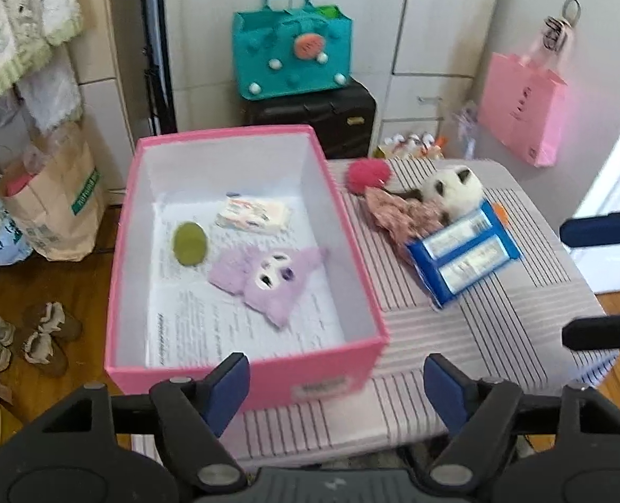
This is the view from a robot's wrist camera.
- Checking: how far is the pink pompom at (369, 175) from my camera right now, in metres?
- 0.526 m
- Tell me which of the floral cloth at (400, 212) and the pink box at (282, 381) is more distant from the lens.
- the floral cloth
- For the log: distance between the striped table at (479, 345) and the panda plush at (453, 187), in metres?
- 0.206 m
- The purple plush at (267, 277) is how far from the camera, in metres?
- 0.392 m
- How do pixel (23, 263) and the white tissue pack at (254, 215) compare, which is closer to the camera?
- the white tissue pack at (254, 215)
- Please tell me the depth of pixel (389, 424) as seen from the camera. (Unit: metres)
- 0.337 m
